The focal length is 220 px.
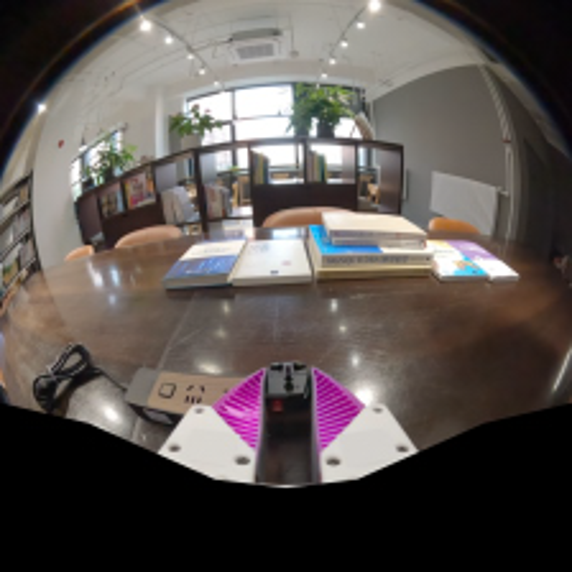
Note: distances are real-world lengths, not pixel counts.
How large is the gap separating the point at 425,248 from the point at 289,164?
5.126m

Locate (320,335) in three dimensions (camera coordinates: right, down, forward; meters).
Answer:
(0.047, 0.070, 0.305)

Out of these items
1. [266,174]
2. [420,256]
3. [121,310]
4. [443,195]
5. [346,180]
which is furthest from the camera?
[443,195]

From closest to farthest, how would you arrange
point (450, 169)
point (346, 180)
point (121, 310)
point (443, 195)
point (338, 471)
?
point (338, 471)
point (121, 310)
point (346, 180)
point (450, 169)
point (443, 195)

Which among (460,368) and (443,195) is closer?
(460,368)

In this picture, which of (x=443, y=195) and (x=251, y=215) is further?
(x=443, y=195)

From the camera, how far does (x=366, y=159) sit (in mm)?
4741

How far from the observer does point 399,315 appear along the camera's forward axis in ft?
1.081

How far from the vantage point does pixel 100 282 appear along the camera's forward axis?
49.7cm

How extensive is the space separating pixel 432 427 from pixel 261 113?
627.7 centimetres

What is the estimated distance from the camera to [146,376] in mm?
207

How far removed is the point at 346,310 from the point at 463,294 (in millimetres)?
278

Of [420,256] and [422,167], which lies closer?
[420,256]

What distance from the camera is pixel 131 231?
1.615 metres

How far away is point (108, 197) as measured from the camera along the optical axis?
1.451m

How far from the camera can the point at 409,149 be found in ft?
10.993

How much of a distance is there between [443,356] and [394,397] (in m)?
0.107

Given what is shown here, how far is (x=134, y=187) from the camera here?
4.860ft

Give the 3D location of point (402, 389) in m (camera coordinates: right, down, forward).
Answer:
(0.134, 0.120, 0.212)

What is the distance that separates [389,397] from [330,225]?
0.377m

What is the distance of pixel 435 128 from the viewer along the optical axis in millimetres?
2341

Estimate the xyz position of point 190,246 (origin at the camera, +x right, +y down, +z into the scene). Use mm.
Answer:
(-313, -127, 674)

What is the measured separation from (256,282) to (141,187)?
1915mm
